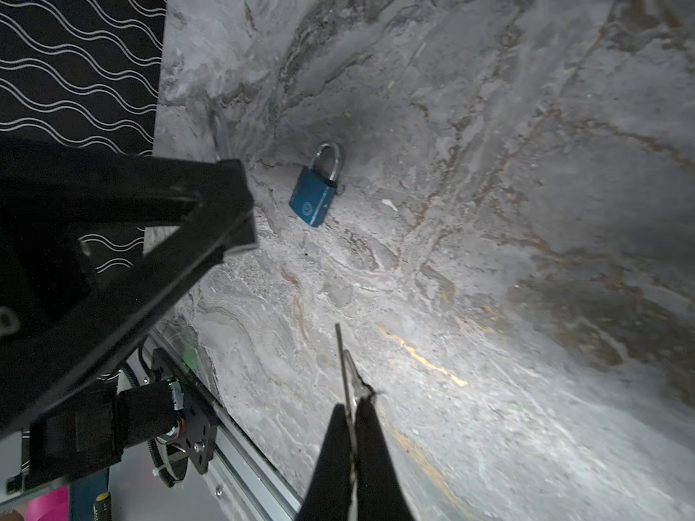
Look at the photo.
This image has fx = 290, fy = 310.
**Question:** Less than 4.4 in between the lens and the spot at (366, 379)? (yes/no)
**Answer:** no

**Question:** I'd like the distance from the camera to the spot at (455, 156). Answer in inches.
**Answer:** 6.7 in

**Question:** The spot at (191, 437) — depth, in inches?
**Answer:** 14.5 in

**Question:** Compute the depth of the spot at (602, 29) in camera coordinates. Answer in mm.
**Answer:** 127 mm

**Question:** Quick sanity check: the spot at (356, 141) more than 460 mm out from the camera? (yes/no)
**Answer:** no

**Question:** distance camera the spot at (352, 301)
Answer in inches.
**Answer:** 8.7 in

